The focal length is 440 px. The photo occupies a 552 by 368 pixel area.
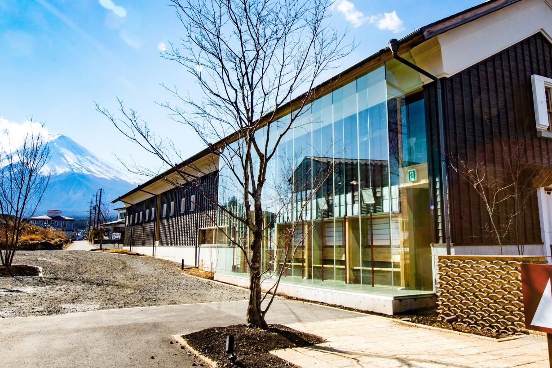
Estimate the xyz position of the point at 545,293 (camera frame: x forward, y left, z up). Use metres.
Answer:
(4.08, -2.60, -1.06)

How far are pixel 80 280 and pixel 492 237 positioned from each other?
44.7 ft

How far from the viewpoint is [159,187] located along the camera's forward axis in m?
32.4

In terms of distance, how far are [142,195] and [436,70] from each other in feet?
104

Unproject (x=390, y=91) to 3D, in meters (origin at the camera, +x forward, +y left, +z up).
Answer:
(9.82, -2.66, 2.14)

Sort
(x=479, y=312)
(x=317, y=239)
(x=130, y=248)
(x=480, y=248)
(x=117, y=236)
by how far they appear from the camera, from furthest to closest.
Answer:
1. (x=117, y=236)
2. (x=130, y=248)
3. (x=317, y=239)
4. (x=480, y=248)
5. (x=479, y=312)

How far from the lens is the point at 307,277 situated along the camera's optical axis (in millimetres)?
12193

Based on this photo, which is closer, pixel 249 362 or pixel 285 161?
pixel 249 362

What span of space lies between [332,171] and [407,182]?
201 centimetres

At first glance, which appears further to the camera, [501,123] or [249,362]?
[501,123]

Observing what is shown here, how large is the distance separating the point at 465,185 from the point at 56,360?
806 centimetres

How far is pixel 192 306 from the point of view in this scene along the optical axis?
430 inches

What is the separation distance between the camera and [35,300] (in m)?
12.0

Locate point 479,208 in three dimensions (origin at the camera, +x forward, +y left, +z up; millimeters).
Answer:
(9699, -4687, -561)

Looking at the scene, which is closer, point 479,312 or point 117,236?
point 479,312

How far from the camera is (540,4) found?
1144cm

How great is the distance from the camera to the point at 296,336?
6.75m

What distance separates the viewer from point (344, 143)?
10.7 metres

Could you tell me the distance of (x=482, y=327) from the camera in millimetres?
7135

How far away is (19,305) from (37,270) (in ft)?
26.6

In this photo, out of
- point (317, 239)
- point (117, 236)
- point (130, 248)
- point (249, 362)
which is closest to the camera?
point (249, 362)

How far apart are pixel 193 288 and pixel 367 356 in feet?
34.3

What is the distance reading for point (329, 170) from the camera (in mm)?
10904
